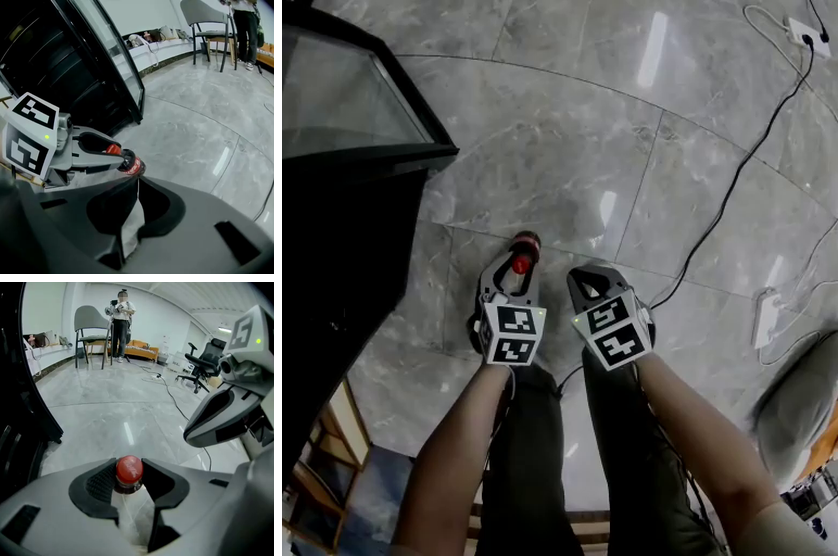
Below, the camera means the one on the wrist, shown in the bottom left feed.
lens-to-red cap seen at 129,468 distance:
3.2 inches
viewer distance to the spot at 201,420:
4.4 inches
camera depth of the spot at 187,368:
139.5 inches
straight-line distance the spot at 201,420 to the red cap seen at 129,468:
4.9 inches
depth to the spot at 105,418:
14.5 inches
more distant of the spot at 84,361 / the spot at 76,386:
The spot at 84,361
